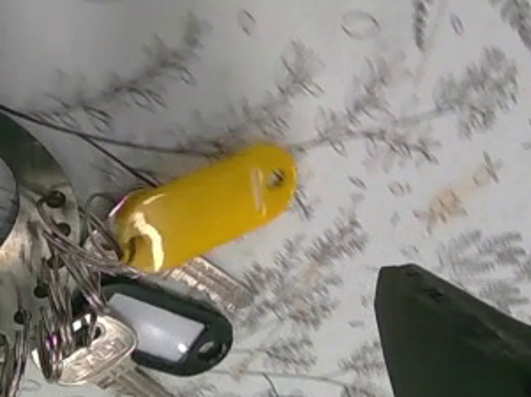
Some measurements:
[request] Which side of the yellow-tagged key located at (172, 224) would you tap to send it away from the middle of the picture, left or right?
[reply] right
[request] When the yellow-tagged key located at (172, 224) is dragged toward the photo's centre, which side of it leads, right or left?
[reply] right
